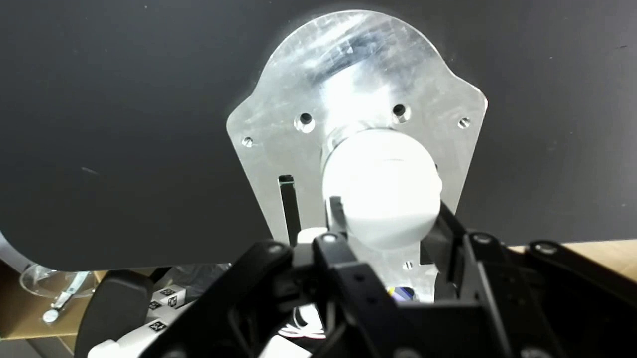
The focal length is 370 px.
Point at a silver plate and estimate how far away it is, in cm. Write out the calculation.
Position in the image: (355, 65)
Opposite edges: (232, 142), (482, 94)
Apparent size = sqrt((482 - 232)^2 + (142 - 94)^2) = 255 px
True size ≈ 18.4 cm
Distance = focal length * true size / apparent size = 370 * 18.4 / 255 = 26.7 cm
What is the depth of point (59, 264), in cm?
36.3
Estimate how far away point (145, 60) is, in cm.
26.9
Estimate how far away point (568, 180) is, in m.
0.303
